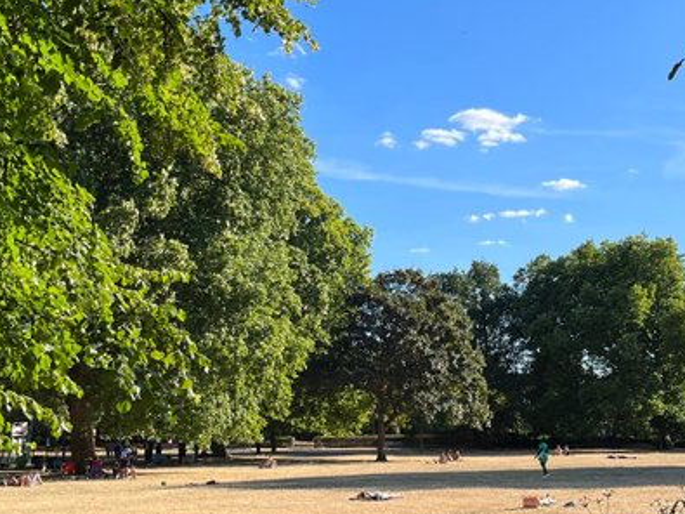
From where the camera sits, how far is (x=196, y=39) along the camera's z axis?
403 inches

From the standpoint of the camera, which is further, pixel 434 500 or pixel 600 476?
pixel 600 476

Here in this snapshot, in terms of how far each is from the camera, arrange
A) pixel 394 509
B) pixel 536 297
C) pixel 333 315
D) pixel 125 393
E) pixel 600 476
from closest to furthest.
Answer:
1. pixel 125 393
2. pixel 394 509
3. pixel 600 476
4. pixel 333 315
5. pixel 536 297

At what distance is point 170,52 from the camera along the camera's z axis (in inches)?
374

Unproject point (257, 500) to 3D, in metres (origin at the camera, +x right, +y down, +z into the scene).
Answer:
(-2.43, 6.99, 26.05)

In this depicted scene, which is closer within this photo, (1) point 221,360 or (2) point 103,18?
(2) point 103,18

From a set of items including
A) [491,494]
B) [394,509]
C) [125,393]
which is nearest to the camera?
[125,393]

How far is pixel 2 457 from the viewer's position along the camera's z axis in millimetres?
60369

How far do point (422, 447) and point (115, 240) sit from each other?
170 ft

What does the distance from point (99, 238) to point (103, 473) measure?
115ft

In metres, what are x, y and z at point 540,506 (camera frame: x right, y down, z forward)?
(4.87, 6.12, 22.05)

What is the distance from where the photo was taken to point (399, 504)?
929 inches

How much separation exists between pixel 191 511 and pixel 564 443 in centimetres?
5462

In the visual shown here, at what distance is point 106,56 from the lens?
935 cm

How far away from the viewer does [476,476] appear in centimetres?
3579

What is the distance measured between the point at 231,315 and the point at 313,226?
1928 centimetres

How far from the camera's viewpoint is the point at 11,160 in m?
6.69

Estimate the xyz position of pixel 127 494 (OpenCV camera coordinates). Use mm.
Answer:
(-7109, 7843, 30244)

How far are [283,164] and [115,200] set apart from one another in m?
11.1

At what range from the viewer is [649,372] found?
215 feet

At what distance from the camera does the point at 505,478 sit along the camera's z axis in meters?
34.4

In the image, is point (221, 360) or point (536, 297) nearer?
point (221, 360)

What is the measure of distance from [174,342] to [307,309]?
42.3 m
